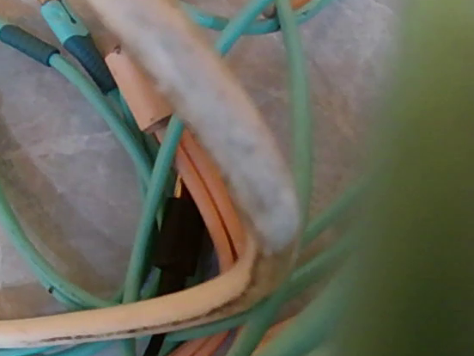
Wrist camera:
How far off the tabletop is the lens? 140 mm
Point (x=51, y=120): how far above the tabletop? 0 mm
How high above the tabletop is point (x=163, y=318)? 17 mm
